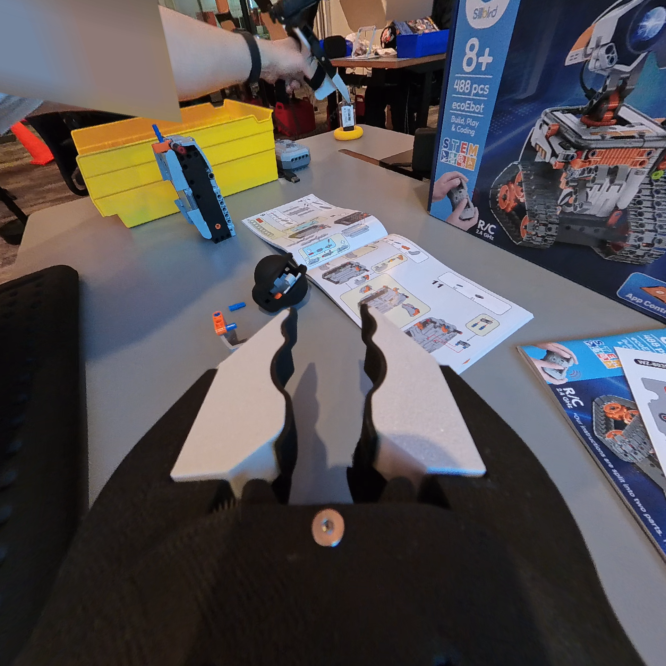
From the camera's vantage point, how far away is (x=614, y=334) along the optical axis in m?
0.22

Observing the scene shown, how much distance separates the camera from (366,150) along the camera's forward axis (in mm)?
592

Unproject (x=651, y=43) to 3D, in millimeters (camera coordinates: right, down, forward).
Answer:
(189, -171, 166)

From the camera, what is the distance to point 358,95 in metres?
2.83

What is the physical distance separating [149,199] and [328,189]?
275 mm

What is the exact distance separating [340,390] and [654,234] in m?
0.25

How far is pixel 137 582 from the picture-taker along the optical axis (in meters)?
0.04

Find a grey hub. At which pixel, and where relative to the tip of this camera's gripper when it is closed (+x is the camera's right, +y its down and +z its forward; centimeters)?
(291, 154), offset (-7.4, -31.5, 36.2)

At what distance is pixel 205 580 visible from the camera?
4.4 cm

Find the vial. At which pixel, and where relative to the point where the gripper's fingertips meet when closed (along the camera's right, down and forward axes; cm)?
(347, 115), offset (3.3, -47.6, 47.4)

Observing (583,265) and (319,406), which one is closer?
(319,406)

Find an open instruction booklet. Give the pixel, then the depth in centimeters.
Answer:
[378, 274], 28.9 centimeters

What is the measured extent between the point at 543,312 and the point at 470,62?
232 millimetres

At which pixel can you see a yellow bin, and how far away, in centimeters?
(132, 179), 39.2 centimeters

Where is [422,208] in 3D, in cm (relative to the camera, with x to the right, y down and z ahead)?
(12.5, -17.5, 39.2)

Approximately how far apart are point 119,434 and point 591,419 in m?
0.32

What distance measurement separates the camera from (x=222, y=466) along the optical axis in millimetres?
64

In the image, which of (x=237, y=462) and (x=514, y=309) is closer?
(x=237, y=462)

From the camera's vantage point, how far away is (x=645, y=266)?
0.21 meters

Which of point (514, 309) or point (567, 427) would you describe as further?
point (514, 309)

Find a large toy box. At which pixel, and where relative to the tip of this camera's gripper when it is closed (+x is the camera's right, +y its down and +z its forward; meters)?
(558,144), offset (0.183, -0.138, 0.071)

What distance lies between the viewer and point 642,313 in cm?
23.1
